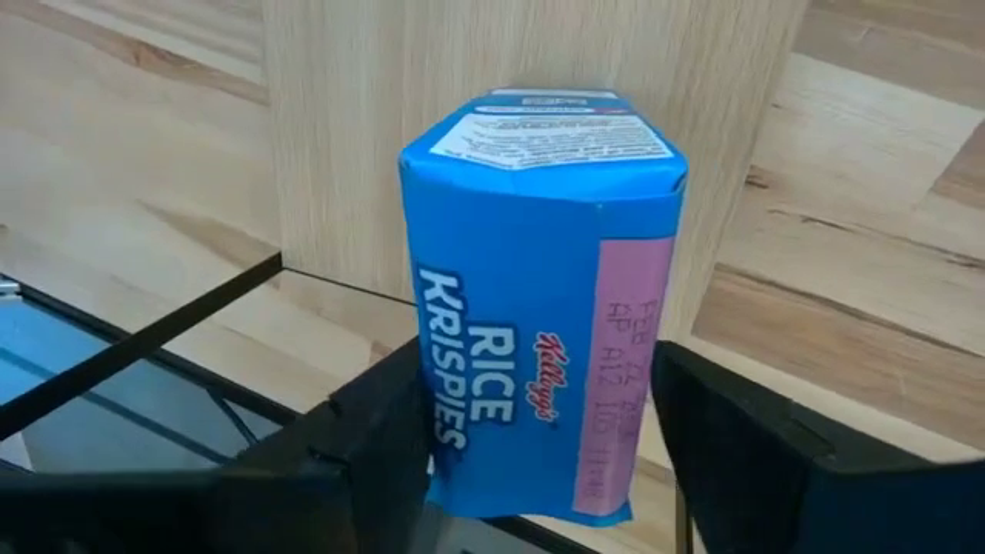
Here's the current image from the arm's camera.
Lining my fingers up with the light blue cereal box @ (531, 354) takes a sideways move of 0.006 metres to the left.
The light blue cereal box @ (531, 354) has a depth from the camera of 0.083 metres.
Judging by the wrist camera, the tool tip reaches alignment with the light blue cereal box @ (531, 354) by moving up.
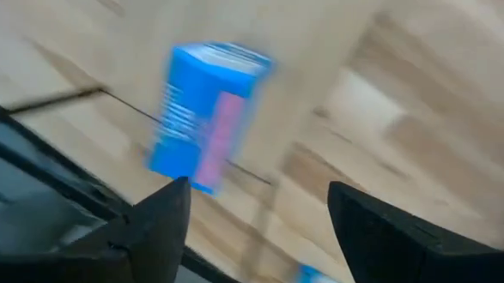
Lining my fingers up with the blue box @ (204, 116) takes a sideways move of 0.026 metres to the left.
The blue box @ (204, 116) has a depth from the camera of 0.145 metres.
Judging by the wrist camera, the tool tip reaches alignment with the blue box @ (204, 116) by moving up.
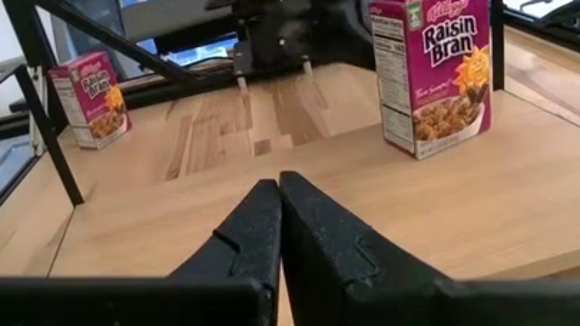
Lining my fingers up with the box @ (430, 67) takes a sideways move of 0.128 metres to the right.
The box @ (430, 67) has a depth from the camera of 0.333 metres.
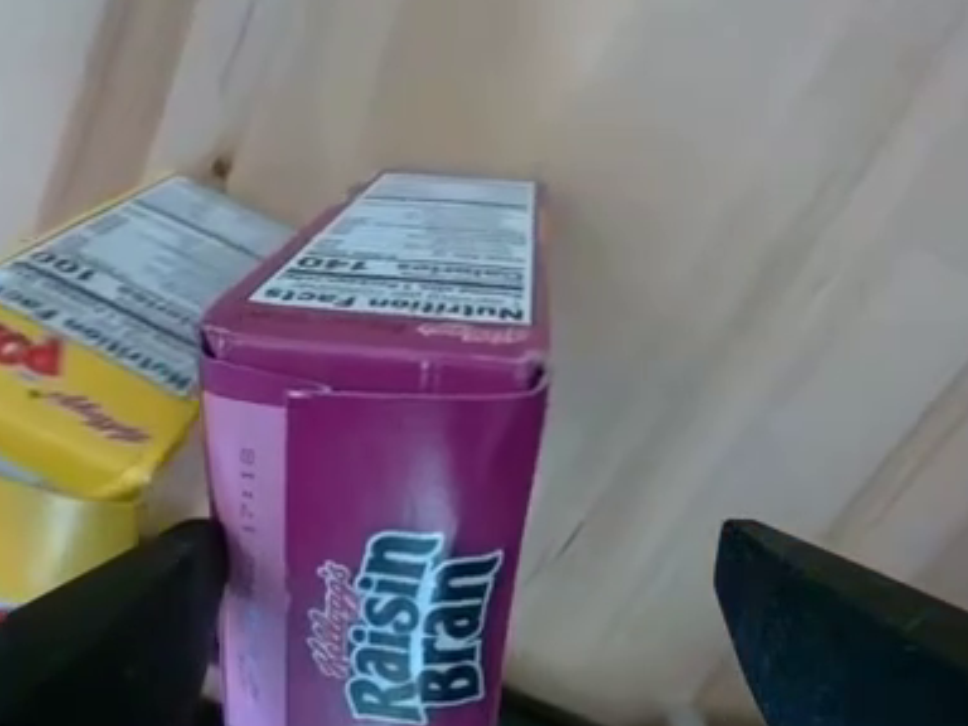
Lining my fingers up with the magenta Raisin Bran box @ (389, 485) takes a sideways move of 0.012 metres to the left.
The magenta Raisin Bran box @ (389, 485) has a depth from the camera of 0.103 metres.
